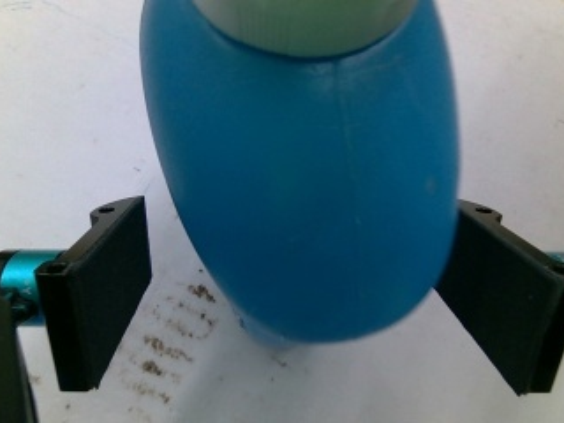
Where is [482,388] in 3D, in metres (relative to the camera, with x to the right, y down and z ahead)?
(0.102, 0.091, 0.203)

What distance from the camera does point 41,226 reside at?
21.2 centimetres

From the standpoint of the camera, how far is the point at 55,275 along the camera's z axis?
0.069m

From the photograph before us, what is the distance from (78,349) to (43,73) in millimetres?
244

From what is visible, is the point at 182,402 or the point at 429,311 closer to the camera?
the point at 182,402

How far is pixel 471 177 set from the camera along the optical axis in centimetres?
24.2

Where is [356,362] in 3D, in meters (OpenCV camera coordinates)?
(0.039, 0.079, 0.202)

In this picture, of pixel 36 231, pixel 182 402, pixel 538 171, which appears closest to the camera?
pixel 182 402

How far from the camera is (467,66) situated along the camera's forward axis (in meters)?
0.270

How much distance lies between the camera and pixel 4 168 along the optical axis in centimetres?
22.3

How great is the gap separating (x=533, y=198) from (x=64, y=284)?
259 millimetres

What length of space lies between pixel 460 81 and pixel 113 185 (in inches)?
9.30

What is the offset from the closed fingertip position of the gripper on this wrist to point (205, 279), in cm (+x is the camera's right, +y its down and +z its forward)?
(-4.4, 3.0, 9.6)

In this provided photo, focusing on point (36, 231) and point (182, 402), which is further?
point (36, 231)

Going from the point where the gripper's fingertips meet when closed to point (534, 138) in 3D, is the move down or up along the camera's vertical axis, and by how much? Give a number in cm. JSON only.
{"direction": "up", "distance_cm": 5.4}

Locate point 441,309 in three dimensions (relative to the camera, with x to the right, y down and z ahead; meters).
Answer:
(0.087, 0.053, 0.214)

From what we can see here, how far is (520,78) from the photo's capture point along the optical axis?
270 mm

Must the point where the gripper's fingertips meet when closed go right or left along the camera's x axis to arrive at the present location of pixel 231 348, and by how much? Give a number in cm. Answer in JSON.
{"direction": "left", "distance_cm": 2.8}

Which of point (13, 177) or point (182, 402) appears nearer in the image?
point (182, 402)

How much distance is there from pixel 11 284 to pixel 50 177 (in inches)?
6.93

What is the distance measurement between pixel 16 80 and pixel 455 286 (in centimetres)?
28.4

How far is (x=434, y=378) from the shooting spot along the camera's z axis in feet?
0.664

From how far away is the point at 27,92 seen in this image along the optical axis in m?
0.241

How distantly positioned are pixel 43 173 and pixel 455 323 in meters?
0.254

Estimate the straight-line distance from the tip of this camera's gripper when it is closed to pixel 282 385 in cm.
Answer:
11.5

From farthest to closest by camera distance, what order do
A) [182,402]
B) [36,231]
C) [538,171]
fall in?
1. [538,171]
2. [36,231]
3. [182,402]

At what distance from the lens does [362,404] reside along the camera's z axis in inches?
7.70
